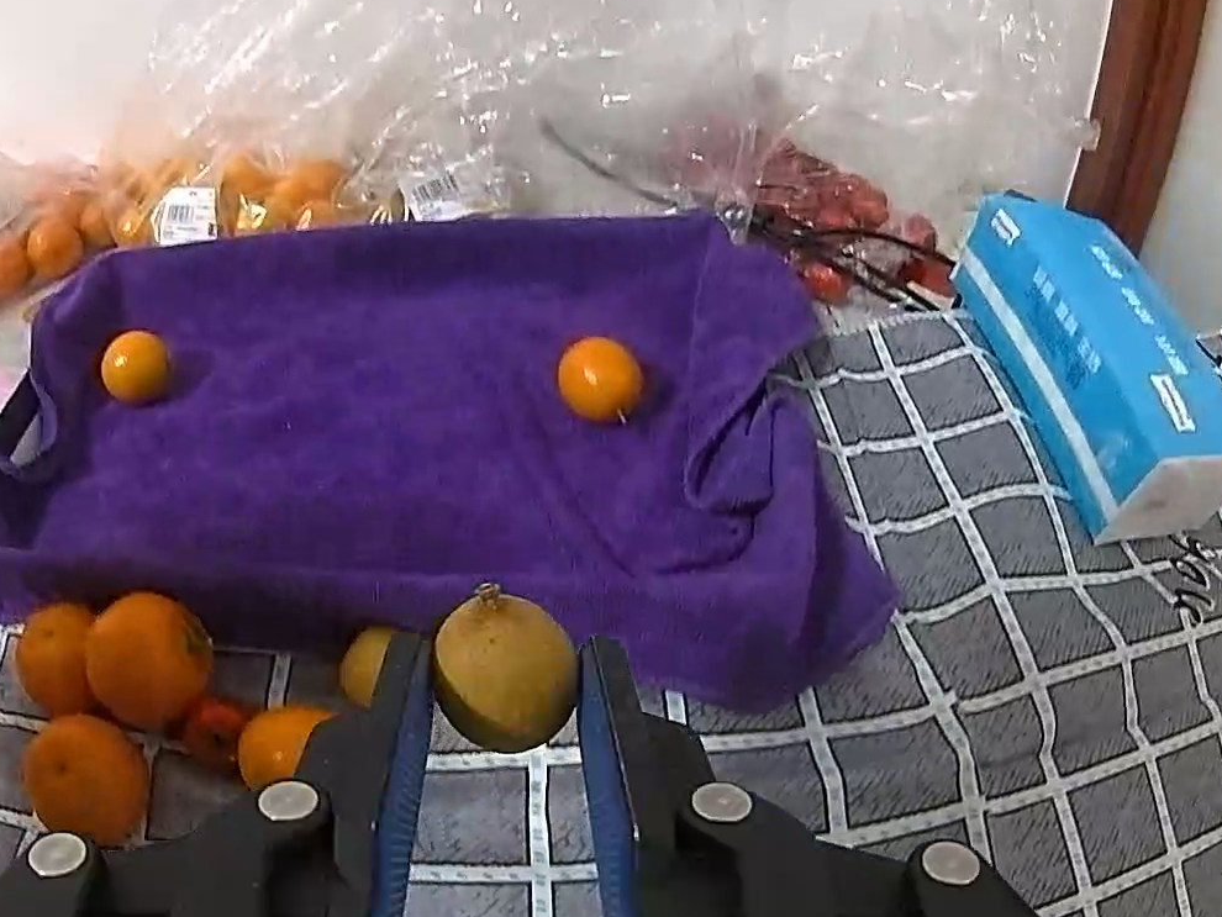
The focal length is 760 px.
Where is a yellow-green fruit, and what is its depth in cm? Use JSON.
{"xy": [506, 670], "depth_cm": 11.0}
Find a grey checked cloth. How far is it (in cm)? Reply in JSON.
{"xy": [1109, 738], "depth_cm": 18.0}
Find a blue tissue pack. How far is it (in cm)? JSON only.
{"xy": [1109, 380], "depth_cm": 21.7}
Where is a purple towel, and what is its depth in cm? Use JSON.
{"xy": [393, 467], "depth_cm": 29.2}
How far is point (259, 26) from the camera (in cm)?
36.4
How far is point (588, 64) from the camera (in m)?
0.307
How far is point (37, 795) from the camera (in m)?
0.183
